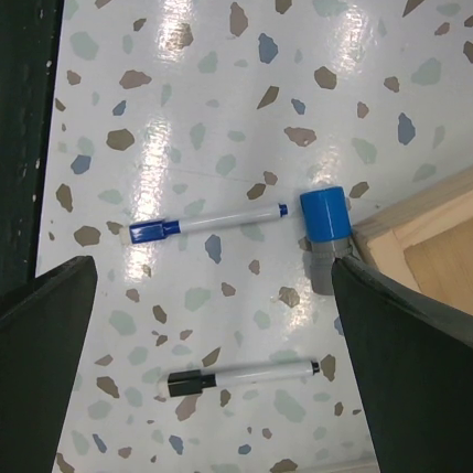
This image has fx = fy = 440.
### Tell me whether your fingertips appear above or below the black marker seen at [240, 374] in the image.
In the image, the fingertips are above the black marker seen at [240, 374].

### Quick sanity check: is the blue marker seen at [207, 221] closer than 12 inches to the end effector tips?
yep

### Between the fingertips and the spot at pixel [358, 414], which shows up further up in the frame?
The fingertips are further up in the frame.

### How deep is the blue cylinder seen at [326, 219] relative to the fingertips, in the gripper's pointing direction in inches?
The blue cylinder seen at [326, 219]: 3.3 inches.

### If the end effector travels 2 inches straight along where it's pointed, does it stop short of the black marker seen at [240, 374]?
nope

